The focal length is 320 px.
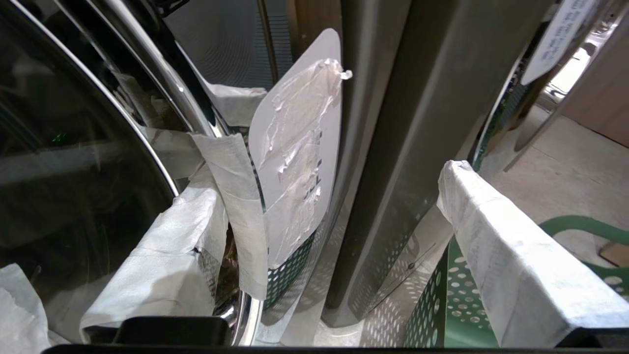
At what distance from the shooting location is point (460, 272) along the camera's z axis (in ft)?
1.648
